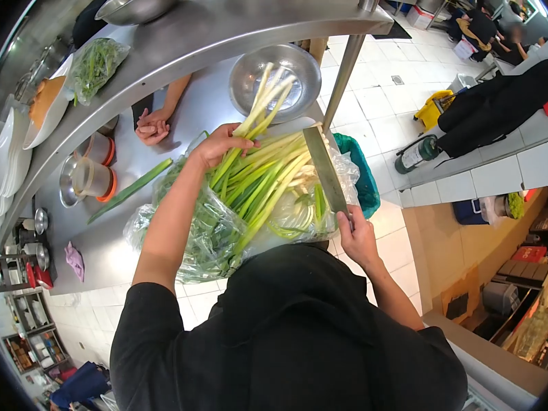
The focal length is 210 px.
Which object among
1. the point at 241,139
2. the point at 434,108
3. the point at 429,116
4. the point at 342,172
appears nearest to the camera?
the point at 241,139

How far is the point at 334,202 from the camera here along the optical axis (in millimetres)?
437

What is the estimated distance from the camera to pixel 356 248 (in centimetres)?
40.5

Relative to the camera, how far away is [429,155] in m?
0.968

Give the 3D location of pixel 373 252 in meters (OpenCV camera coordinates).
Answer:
(0.213, 0.104, 0.409)

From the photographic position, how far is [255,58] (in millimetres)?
518

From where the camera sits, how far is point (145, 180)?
651 mm

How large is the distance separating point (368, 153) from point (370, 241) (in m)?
1.267

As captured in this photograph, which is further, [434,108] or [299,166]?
[434,108]

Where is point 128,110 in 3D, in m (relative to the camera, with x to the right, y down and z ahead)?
(-0.693, -0.438, 0.740)

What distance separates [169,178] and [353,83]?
1.649m

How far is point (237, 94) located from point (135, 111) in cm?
45.6

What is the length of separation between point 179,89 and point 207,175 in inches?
17.42

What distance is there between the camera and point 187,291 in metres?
1.469

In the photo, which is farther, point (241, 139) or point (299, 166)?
point (299, 166)

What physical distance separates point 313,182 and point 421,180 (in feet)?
3.732

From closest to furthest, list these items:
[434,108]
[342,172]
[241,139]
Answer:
[241,139], [342,172], [434,108]

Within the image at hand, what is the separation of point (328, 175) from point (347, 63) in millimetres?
226

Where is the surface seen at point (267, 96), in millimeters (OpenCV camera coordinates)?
(-15, -218, 384)

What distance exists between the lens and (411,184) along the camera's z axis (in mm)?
1400

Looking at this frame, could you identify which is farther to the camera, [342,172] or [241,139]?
[342,172]

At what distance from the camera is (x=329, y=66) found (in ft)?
5.062

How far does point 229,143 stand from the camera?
43.8cm
